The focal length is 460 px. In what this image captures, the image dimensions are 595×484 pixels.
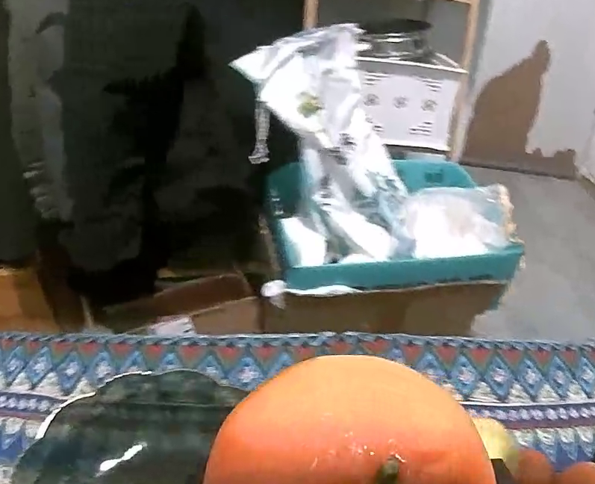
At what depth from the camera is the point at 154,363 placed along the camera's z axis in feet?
1.326

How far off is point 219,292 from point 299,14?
0.508 metres

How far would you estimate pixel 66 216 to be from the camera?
59.5 centimetres

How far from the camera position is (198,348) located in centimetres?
41.8

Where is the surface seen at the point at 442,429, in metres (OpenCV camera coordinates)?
(0.027, 0.035, 0.079)

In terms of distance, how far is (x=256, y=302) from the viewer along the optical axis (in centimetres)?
79.0

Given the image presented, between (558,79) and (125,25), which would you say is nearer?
(125,25)

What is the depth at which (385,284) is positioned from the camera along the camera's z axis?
592mm

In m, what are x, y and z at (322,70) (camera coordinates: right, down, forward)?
(0.030, -0.248, 0.626)

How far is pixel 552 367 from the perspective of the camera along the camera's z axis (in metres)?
0.400

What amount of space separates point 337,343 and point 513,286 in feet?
2.875

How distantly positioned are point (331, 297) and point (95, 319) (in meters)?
0.586

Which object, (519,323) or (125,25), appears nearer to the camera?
(125,25)

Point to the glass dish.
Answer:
(105, 461)

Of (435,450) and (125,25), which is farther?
(125,25)

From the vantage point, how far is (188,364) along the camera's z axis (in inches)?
15.93

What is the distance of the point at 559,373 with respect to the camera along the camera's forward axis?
395mm

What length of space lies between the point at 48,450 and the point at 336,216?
0.465 m
